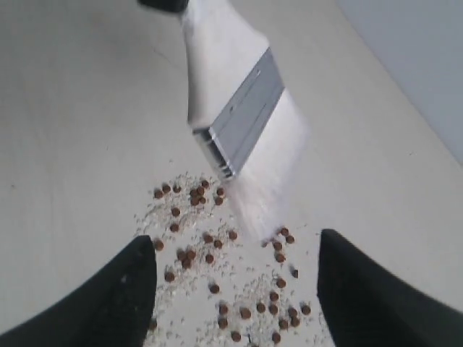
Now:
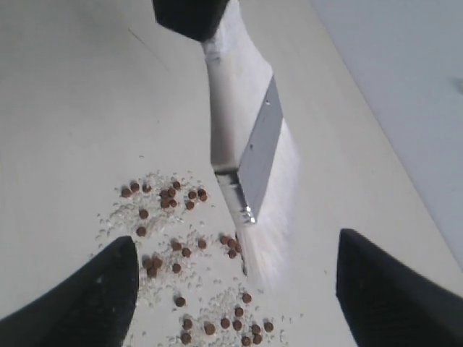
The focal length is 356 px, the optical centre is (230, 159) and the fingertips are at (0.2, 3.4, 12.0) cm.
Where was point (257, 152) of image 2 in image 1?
[238, 114]
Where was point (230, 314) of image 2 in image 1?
[265, 299]
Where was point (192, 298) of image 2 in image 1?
[226, 285]
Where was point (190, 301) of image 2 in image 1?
[225, 288]
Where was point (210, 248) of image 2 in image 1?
[241, 238]
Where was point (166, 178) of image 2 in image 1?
[194, 179]
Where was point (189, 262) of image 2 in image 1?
[221, 252]
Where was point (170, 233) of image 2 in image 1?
[201, 227]
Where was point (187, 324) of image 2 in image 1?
[223, 309]
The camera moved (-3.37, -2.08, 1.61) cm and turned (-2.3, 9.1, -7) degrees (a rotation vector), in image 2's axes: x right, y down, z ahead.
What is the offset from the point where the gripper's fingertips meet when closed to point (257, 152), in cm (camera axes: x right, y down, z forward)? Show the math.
Match in image 1: (238, 114)
Lens distortion: small
With the camera's turn undone = (238, 114) rotated by (2.3, -9.1, 7) degrees = (188, 97)
Parallax in x = 188 - 257 = -69 px
Pixels from centre = 188 - 230 = -42 px
Depth = (focal length * move right - pixels from centre * move ahead) / parallax = (356 * (-3.37) - (-42) * 1.61) / (-69) = (-1199.72 - (-67.62)) / (-69) = -1132.1 / (-69) = 16.4 cm
Right of the camera = (x - centre x) * depth / focal length = (257 - 230) * 16.4 / 356 = 1.2 cm
Down from the camera = (y - centre y) * depth / focal length = (152 - 159) * 16.4 / 356 = -0.3 cm
Offset = (right, down, depth) - fingertips = (1.2, -0.3, 16.4) - (0.2, 3.4, 12.0) = (1.0, -3.7, 4.4) cm
Between the fingers? no
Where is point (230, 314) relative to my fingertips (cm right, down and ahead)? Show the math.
Match in image 1: (265, 299)
Lens distortion: small
With the camera's turn undone = (265, 299) rotated by (2.3, -9.1, 7) degrees = (192, 283)
Parallax in x = 192 - 230 = -38 px
Pixels from centre = 192 - 230 = -38 px
Depth = (focal length * move right - pixels from centre * move ahead) / parallax = (356 * (-3.37) - (-38) * 1.61) / (-38) = (-1199.72 - (-61.18)) / (-38) = -1138.54 / (-38) = 30.0 cm
Right of the camera ≈ 0.0 cm
Down from the camera ≈ 12.9 cm
Offset = (right, down, depth) - fingertips = (0.0, 12.9, 30.0) - (0.2, 3.4, 12.0) = (-0.2, 9.5, 18.0) cm
Between the fingers? no
